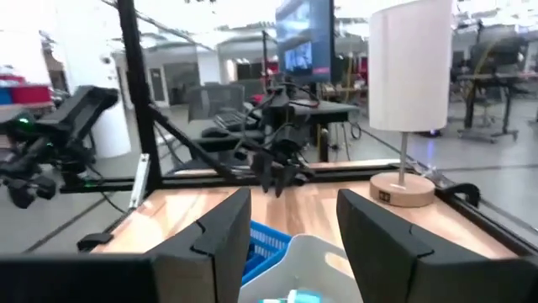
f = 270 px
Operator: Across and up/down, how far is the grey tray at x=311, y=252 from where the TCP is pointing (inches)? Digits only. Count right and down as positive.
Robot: [+1.8, +7.8]
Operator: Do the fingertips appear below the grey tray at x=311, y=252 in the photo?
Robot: no
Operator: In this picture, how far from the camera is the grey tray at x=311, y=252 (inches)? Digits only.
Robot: 14.5
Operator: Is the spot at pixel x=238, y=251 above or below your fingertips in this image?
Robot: below
